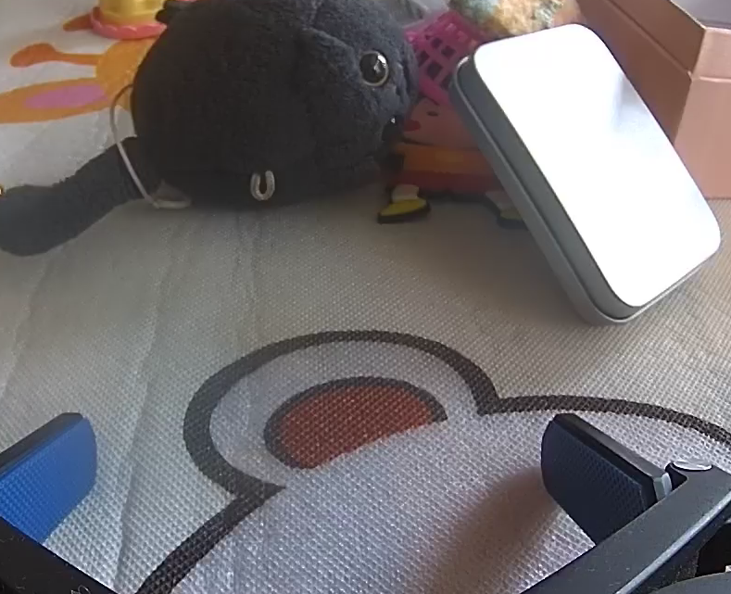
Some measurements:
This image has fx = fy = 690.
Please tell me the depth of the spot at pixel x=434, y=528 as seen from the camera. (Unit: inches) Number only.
5.6
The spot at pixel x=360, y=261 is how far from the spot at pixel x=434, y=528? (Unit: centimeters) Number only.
9.1
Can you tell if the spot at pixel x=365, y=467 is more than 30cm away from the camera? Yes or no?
no
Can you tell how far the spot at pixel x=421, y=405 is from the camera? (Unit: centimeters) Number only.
16.9
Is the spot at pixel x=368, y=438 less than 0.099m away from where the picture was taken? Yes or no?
no
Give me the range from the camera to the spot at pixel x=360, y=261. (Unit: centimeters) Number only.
20.9
